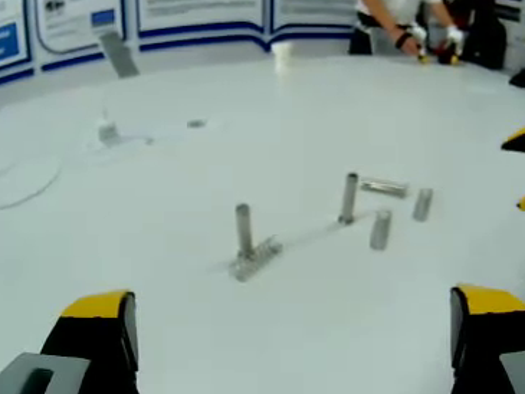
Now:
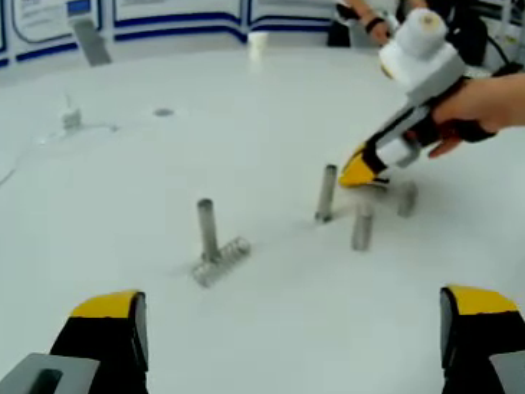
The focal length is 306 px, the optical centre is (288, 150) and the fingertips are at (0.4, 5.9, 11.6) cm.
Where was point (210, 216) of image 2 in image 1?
[247, 219]
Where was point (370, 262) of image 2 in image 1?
[390, 260]
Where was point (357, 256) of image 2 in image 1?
[378, 255]
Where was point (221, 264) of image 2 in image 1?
[255, 262]
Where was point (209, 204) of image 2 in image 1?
[246, 209]
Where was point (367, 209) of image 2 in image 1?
[386, 212]
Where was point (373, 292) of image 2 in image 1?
[391, 286]
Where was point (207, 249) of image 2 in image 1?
[244, 248]
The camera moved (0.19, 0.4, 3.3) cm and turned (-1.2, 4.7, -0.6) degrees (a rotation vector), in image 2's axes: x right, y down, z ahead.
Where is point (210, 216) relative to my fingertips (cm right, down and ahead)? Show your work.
Match in image 1: (247, 219)
Lens distortion: too large to triangulate
Depth ≈ 21.0 cm
Right of the camera ≈ -5.5 cm
Down from the camera ≈ 4.7 cm
From the fingertips = (right, down, depth) − fingertips = (-5.5, 4.7, 21.0) − (0.4, 5.9, 11.6) = (-5.9, -1.2, 9.4) cm
If I closed now, would that point be between the fingertips? no
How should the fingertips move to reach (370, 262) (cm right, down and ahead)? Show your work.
Match in image 1: (390, 260)
Lens distortion: too large to triangulate
Depth ≈ 24.1 cm
Right of the camera ≈ 7.0 cm
Down from the camera ≈ 9.6 cm
From the fingertips = (right, down, depth) − fingertips = (7.0, 9.6, 24.1) − (0.4, 5.9, 11.6) = (6.6, 3.7, 12.5) cm
If I closed now, would that point be between the fingertips? no
